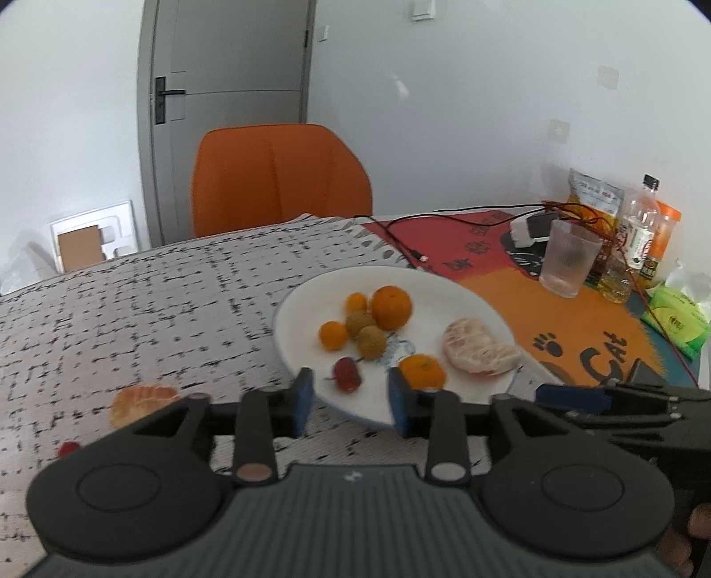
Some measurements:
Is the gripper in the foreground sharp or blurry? Somewhat blurry
From the counter located at (133, 302), how far is pixel (249, 80) in cm? 151.0 cm
What's the camera depth reading for pixel (518, 72) in cm? 63.7 cm
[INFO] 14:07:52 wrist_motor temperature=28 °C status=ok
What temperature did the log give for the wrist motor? 28 °C
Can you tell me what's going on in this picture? A black robot gripper is in front of a table with a patterned cover, where a white plate holds small round orange, brown and red items, with an orange chair and a grey door behind.
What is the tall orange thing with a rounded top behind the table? A chair
By what amount is pixel (379, 78) deeper than pixel (258, 178) in cm? 33.6 cm
